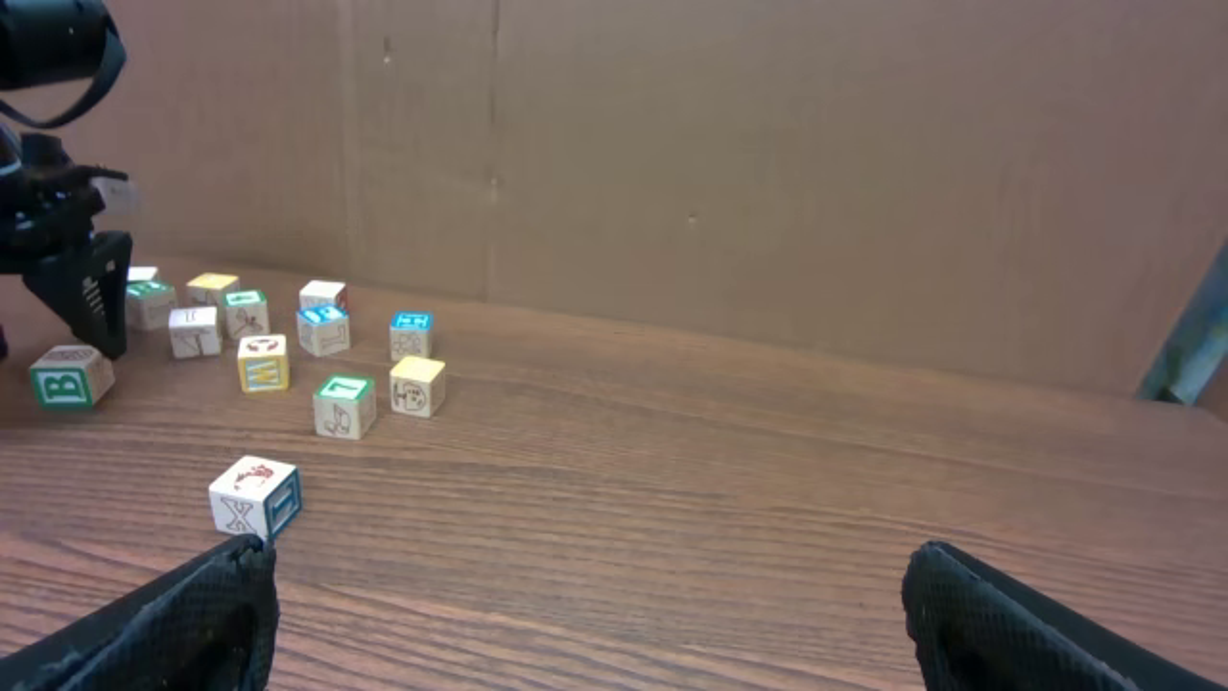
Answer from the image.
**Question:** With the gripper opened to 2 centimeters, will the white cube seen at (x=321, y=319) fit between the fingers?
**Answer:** no

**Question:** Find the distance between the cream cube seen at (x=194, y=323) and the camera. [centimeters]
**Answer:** 47 centimeters or so.

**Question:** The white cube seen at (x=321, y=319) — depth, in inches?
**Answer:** Maybe 20 inches.

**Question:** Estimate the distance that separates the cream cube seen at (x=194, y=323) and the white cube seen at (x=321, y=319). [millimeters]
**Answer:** Approximately 88 millimeters.

